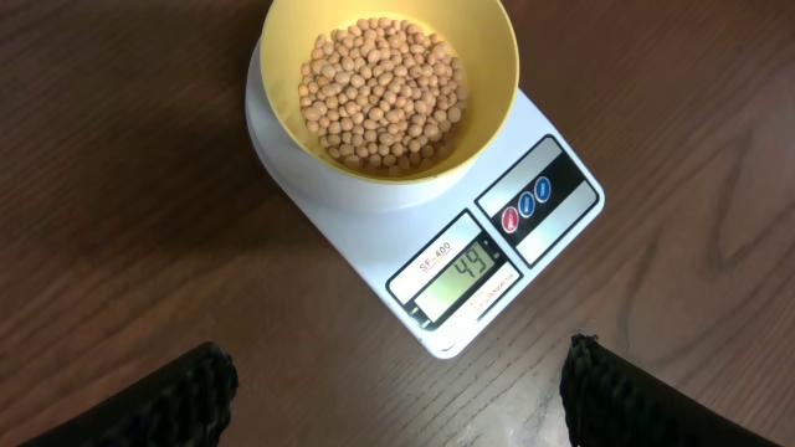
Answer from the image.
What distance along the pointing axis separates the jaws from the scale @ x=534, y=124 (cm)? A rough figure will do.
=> About 19 cm.
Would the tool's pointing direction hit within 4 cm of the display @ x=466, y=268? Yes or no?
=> No.
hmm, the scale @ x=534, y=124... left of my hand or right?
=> Right.
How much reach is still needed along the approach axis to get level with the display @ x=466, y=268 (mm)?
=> About 135 mm.
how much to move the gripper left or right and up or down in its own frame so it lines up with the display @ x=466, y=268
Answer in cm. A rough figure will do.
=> Right 4 cm, down 6 cm.
